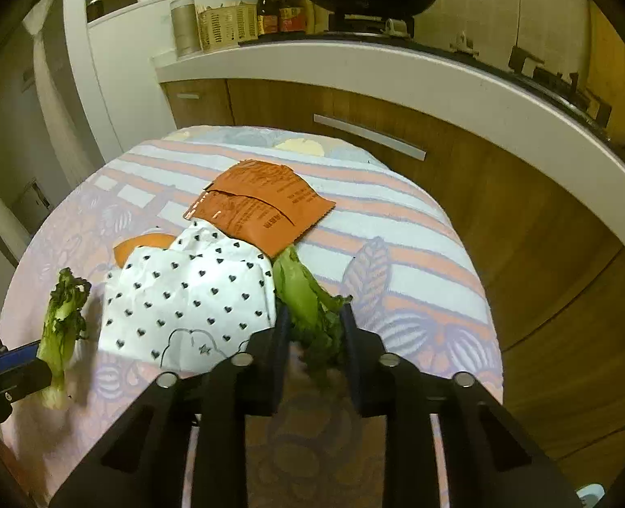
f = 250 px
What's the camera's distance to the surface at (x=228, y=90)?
approx. 36.2 centimeters
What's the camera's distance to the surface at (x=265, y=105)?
approx. 32.5 centimeters
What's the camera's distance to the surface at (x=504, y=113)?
approx. 12.4 centimeters
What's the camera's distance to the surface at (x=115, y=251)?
approx. 13.7 centimeters
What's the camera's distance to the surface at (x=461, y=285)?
approx. 13.4 centimeters
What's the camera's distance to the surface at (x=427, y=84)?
approx. 15.6 centimeters
